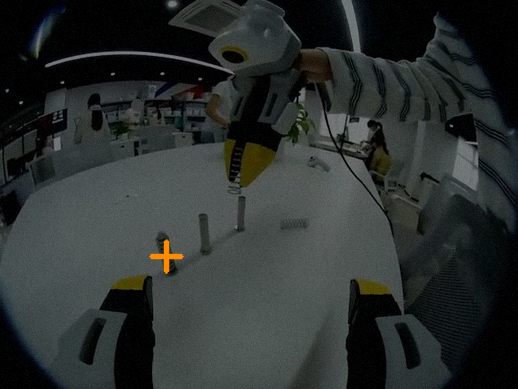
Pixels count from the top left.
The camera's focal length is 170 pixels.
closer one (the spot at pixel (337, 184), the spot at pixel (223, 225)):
the spot at pixel (223, 225)
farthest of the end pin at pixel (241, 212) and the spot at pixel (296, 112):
the end pin at pixel (241, 212)
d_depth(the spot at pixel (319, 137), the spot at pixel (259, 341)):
465.6 cm
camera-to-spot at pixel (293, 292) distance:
17.4 cm
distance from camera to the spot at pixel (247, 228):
28.9 cm
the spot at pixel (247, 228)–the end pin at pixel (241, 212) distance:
3.7 cm
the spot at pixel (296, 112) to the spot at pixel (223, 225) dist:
21.5 cm
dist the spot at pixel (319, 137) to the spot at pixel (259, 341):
548.1 cm
